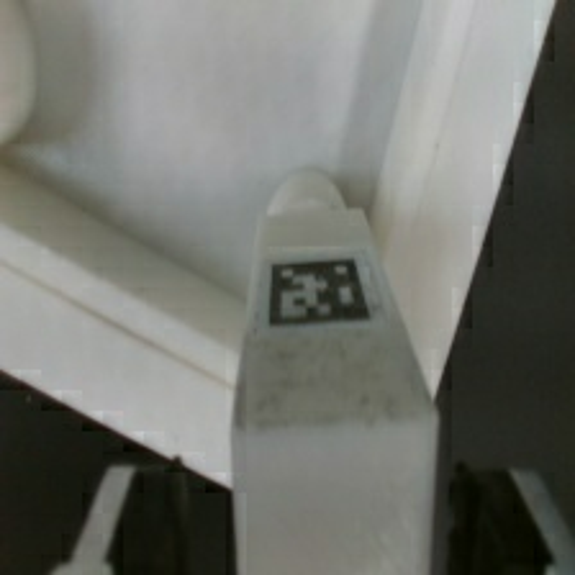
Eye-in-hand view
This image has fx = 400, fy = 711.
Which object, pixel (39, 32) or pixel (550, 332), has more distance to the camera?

pixel (550, 332)

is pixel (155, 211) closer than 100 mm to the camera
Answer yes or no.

no

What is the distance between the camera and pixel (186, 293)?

roughly 137 mm

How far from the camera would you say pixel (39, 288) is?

roughly 123 mm

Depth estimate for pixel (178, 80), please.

roughly 136 mm

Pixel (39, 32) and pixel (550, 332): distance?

roughly 194 mm

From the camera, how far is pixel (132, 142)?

roughly 139 mm

